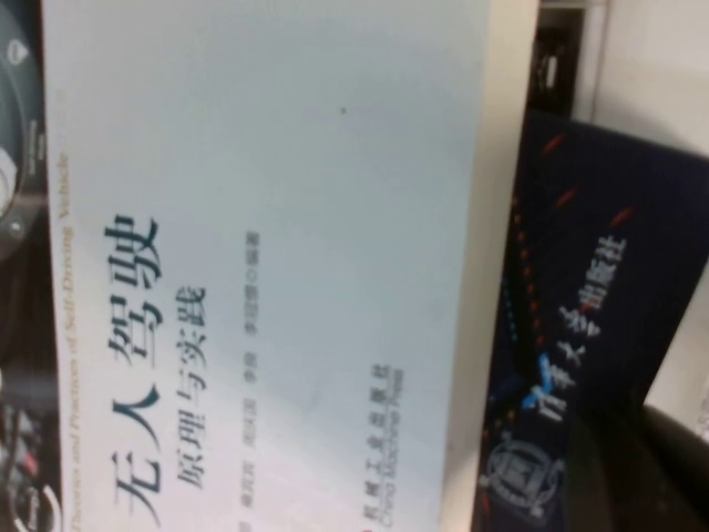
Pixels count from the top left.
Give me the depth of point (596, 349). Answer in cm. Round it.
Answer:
About 11 cm
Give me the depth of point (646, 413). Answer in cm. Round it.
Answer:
About 11 cm
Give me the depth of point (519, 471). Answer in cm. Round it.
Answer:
About 12 cm
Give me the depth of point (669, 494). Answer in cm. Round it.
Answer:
About 9 cm
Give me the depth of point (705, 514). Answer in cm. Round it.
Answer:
About 9 cm
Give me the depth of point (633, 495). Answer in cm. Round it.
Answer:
About 9 cm
